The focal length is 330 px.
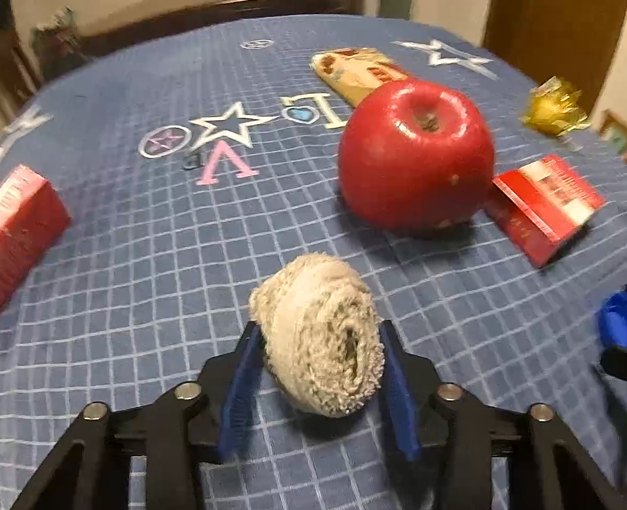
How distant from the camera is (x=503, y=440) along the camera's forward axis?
0.060m

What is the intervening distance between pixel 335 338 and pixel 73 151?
274 mm

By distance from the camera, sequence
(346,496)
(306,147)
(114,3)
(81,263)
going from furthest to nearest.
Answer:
(114,3) > (306,147) > (81,263) > (346,496)

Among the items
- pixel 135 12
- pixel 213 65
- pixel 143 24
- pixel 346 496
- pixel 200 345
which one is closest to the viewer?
pixel 346 496

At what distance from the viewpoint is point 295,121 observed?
22.1 cm

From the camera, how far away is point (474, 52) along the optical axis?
0.397 metres

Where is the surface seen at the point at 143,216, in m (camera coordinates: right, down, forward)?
(-0.097, -0.021, 0.164)

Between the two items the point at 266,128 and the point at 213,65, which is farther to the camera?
the point at 213,65

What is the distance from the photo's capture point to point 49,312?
0.125 meters

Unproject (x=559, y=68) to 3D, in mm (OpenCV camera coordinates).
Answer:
(1371, -1032, 1180)

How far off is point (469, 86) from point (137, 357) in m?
0.377

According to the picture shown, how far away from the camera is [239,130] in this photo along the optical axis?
0.702 feet

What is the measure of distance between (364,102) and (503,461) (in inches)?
6.54

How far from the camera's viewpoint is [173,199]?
172 millimetres

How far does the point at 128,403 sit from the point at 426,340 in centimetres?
12.5

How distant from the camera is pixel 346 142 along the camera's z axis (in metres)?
0.142

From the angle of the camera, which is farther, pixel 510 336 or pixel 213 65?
pixel 213 65

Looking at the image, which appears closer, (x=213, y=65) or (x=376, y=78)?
(x=376, y=78)

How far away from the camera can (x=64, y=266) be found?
0.467 feet

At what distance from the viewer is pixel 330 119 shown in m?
0.223

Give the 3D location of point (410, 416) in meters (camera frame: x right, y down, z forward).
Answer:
(0.024, 0.040, 0.070)

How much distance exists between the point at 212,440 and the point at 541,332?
14.6cm

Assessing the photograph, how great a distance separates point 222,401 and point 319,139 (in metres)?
0.178
